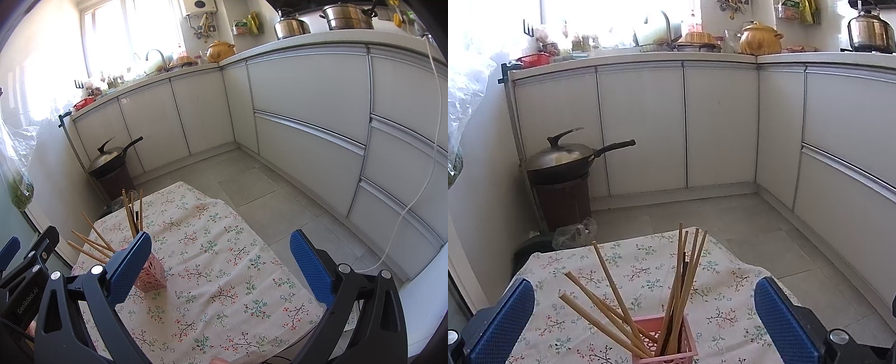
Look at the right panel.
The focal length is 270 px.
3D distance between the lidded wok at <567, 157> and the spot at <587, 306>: 0.663 m
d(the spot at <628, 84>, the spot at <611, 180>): 0.476 m
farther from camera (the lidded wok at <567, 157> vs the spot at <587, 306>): The lidded wok at <567, 157>
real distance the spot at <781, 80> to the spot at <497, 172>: 1.245 m
